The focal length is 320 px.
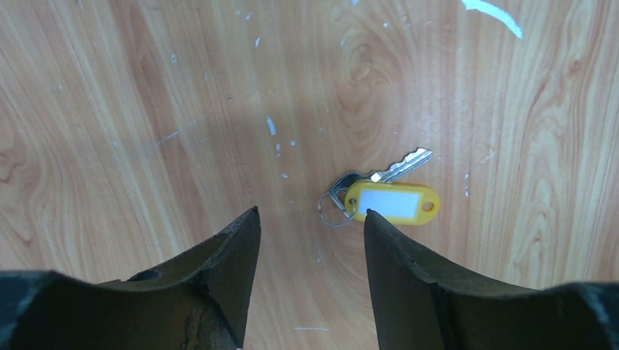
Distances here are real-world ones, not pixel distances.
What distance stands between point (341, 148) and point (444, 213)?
65 millimetres

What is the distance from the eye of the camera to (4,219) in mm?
185

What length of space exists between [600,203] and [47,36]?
0.280 m

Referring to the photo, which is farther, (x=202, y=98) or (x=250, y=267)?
(x=202, y=98)

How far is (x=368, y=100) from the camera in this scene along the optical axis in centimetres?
14.6

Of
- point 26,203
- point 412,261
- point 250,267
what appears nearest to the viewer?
point 412,261

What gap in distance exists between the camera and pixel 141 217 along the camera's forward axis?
17.8 cm

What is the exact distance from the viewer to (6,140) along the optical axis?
16.6cm

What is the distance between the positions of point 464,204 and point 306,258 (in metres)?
0.090

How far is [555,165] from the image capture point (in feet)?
0.499

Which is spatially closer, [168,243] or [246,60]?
[246,60]

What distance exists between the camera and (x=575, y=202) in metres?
0.158

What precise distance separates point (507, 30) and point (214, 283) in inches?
5.84

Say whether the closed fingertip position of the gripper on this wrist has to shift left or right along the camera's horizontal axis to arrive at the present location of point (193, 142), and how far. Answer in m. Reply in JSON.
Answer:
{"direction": "left", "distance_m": 0.060}

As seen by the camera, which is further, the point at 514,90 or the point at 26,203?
the point at 26,203

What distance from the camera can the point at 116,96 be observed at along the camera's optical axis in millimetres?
153

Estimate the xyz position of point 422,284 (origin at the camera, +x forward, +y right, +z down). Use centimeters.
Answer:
(7.2, 2.5, 2.4)

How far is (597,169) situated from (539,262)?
0.057 m

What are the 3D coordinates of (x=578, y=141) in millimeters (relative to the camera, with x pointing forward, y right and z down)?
(147, 124, -17)

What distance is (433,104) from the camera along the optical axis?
145 millimetres

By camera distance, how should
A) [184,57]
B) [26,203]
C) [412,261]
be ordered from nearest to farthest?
[412,261], [184,57], [26,203]

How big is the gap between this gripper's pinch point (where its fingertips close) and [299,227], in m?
0.028

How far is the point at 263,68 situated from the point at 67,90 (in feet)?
0.325

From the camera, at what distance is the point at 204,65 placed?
0.476 feet

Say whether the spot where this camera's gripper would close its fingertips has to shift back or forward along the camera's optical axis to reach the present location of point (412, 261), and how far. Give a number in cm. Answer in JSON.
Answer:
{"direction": "back", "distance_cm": 6.2}

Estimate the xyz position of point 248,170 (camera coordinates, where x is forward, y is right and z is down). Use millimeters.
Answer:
(163, -34, -4)

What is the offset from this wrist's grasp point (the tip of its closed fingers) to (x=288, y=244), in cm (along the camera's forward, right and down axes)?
(2.9, -1.4, 2.0)
